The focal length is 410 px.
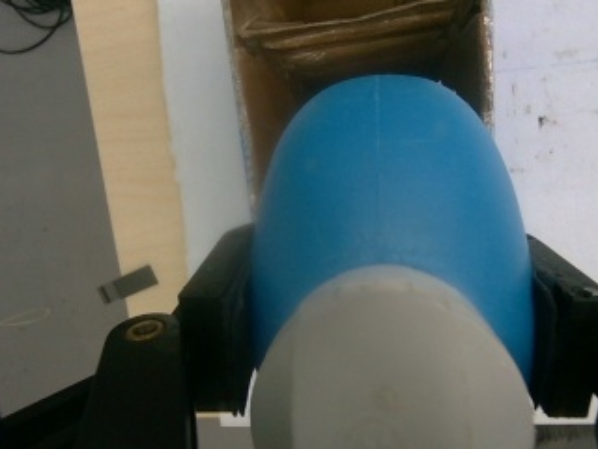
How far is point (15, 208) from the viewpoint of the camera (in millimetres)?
1184

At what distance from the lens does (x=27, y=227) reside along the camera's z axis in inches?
46.64

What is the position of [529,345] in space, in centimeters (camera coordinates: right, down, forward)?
(4.4, 2.3, 7.4)

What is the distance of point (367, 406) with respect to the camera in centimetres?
5.0

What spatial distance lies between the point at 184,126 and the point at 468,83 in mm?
262

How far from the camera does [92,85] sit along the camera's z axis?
15.34 inches

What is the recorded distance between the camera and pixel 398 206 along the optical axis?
7.0 cm

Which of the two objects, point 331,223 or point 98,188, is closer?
point 331,223

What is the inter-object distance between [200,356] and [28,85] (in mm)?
1308

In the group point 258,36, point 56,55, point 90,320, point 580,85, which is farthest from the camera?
point 90,320

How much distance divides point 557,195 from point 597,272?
7.1cm

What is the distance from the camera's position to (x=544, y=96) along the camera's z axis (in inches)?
11.51

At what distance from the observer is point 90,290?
117.4cm

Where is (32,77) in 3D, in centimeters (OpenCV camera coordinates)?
(-69.0, -38.3, 111.3)

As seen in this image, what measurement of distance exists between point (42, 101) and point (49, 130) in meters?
0.073

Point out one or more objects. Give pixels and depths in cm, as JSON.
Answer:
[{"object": "grey cap", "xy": [391, 373], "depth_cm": 5.1}]

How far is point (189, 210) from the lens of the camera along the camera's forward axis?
0.378m

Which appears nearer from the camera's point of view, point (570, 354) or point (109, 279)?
point (570, 354)
